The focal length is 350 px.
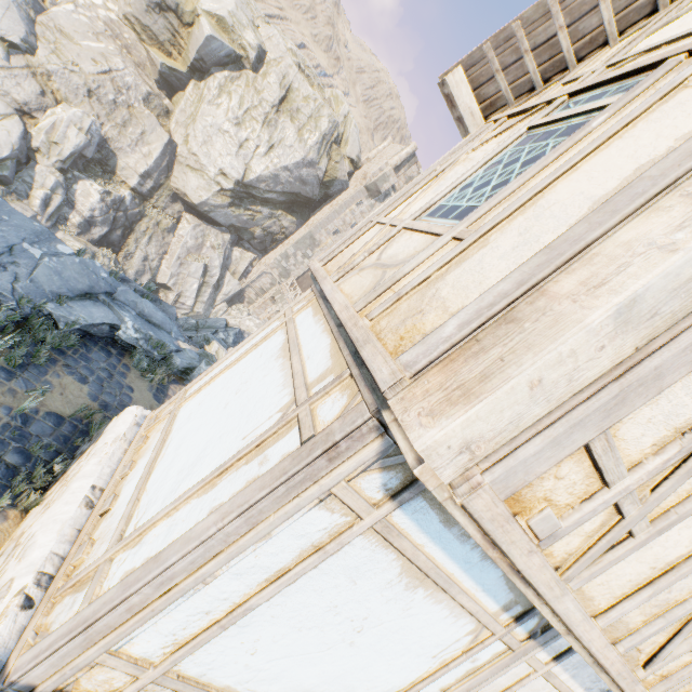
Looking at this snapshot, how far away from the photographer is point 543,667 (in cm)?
332

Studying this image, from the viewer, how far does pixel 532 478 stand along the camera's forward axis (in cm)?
133

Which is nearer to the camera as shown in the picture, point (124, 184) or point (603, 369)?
point (603, 369)

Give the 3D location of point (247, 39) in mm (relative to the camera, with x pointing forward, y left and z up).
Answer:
(26453, 7564, 23436)

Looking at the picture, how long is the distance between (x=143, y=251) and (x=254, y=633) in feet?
97.1

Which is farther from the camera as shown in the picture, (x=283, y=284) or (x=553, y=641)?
(x=283, y=284)

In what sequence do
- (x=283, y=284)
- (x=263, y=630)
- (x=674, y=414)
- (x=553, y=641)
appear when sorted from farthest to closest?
(x=283, y=284) > (x=553, y=641) > (x=263, y=630) > (x=674, y=414)

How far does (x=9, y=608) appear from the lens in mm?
2406

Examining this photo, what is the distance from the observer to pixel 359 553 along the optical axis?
7.32ft

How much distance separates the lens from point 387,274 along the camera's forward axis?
272cm

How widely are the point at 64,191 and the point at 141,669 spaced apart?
27.2 metres

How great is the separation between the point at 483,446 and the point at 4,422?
545cm

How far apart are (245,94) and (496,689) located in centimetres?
3470

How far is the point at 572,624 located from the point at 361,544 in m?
1.17

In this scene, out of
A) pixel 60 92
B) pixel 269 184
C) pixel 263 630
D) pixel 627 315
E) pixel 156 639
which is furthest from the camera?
pixel 269 184

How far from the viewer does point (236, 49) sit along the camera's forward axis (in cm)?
2639

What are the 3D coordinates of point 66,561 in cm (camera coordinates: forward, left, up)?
(279, 226, -174)

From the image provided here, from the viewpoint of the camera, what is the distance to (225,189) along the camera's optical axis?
91.8 ft

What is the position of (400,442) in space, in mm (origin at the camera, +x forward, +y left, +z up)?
(1466, -231, -410)

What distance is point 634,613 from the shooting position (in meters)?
2.03

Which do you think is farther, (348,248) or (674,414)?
(348,248)

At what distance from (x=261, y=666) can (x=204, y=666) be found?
0.39 meters

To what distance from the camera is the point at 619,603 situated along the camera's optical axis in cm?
192
